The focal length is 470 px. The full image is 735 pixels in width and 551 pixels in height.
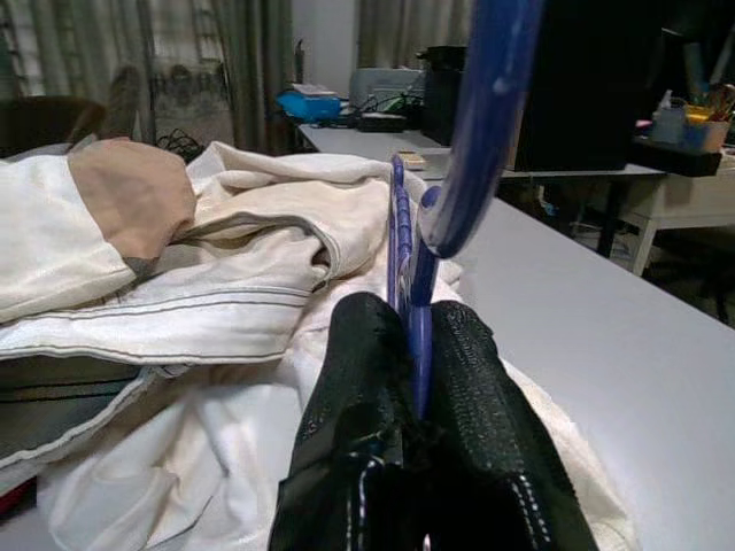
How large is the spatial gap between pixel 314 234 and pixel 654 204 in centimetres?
89.8

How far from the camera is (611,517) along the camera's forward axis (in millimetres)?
189

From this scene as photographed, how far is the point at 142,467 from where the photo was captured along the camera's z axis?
187 mm

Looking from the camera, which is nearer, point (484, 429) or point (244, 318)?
point (484, 429)

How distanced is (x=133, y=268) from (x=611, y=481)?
24.9cm

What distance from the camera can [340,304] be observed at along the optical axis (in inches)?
3.48

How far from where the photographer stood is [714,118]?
940mm

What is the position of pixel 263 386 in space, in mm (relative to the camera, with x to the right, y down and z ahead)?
(-50, 52, 219)

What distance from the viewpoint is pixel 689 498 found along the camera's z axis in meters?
0.223

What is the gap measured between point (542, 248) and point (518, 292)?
127 millimetres

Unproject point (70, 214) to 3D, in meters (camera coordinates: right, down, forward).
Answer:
(-0.135, -0.028, 0.207)

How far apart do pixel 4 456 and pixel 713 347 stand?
0.434 metres

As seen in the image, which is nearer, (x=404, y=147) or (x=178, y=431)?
(x=178, y=431)

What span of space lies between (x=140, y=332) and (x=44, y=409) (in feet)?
0.143

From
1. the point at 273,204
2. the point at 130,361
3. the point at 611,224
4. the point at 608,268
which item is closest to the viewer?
the point at 130,361

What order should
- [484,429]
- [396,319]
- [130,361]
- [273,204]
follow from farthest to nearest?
1. [273,204]
2. [130,361]
3. [396,319]
4. [484,429]

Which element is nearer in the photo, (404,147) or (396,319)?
(396,319)

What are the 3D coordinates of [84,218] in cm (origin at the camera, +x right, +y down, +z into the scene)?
(-13.0, -2.6, 21.0)

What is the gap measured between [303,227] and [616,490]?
0.212 meters

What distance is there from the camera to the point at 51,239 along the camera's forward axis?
0.197 m

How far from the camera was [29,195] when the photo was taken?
20.4 cm

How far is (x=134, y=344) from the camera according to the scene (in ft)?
0.574

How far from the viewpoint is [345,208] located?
346mm
